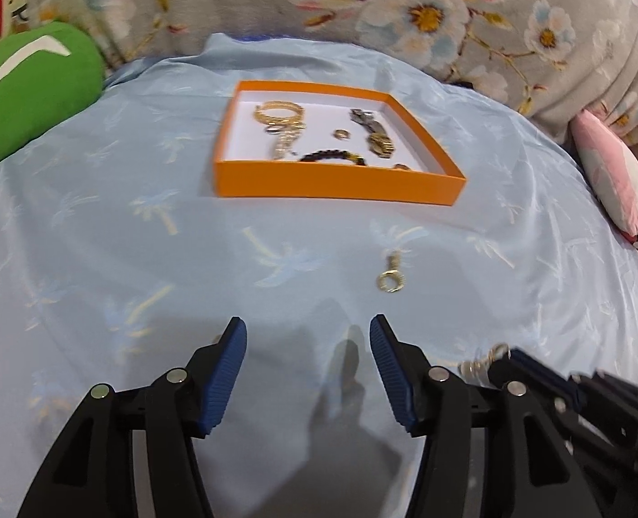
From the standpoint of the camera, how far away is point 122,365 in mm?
106

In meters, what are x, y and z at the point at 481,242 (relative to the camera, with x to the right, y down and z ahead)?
(0.139, -0.013, 0.209)

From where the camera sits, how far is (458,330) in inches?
5.98

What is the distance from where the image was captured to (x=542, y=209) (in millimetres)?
276

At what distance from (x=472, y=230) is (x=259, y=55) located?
1.279 feet

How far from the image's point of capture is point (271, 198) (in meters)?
0.200

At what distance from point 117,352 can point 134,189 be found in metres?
0.137

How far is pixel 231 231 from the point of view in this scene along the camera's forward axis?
0.174 meters

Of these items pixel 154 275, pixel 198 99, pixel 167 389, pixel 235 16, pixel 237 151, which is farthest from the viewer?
pixel 235 16

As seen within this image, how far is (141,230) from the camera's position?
161mm

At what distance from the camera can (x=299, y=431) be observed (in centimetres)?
10.6

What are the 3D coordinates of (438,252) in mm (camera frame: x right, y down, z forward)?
(89, -4, 193)

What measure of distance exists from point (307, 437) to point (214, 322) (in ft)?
0.238

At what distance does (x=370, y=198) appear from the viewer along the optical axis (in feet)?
0.702

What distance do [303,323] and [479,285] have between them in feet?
0.427

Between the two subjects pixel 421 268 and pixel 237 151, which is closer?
pixel 421 268

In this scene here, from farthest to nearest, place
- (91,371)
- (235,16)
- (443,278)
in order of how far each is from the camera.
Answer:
1. (235,16)
2. (443,278)
3. (91,371)

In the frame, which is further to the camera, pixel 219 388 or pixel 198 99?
pixel 198 99

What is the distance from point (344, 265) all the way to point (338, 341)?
0.165ft

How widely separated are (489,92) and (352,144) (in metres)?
0.489

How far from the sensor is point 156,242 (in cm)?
15.7

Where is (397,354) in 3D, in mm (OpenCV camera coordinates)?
(28, 33, 90)
